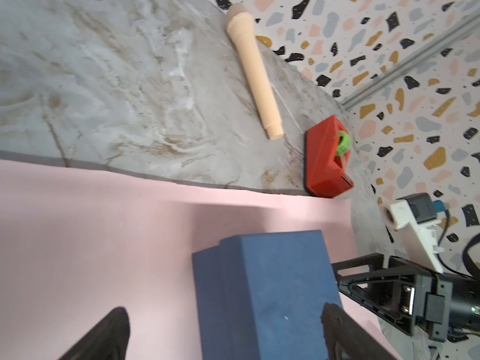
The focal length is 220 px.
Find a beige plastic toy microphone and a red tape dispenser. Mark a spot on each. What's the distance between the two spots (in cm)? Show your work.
Beige plastic toy microphone: pixel (240, 21), depth ≈ 37.7 cm
Red tape dispenser: pixel (328, 139), depth ≈ 42.0 cm
Gap across the image ≈ 24.6 cm
Depth gap = 42.0 − 37.7 = 4.3 cm
Straight-line distance = √(gap across the image² + depth gap²) = √(24.6² + 4.3²) = 25.0 cm
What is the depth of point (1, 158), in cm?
15.5
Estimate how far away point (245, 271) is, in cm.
16.6
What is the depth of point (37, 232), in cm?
15.5
